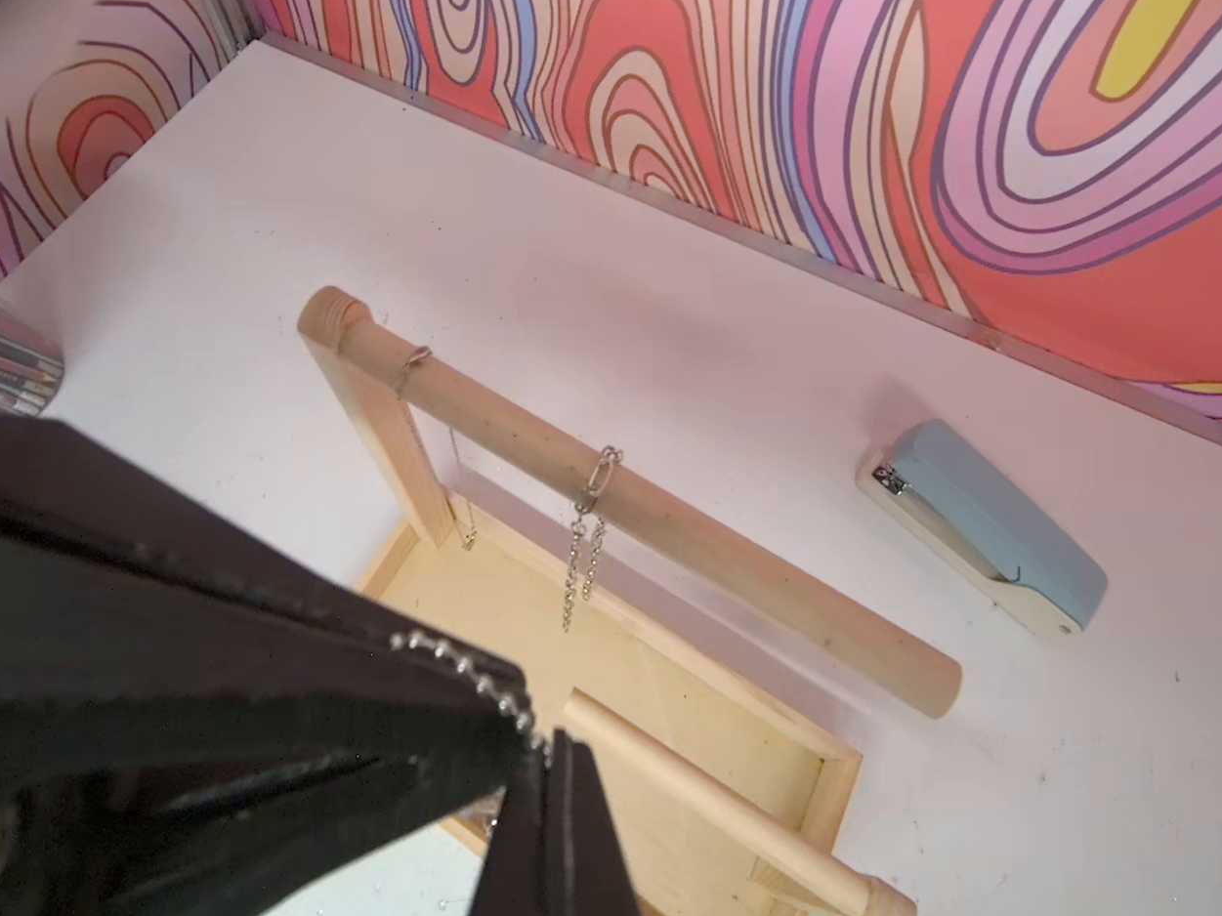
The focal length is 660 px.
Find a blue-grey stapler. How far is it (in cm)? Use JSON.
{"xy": [932, 480], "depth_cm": 42.1}
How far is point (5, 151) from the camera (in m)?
0.567
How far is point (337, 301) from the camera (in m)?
0.238
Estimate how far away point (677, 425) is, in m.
0.495
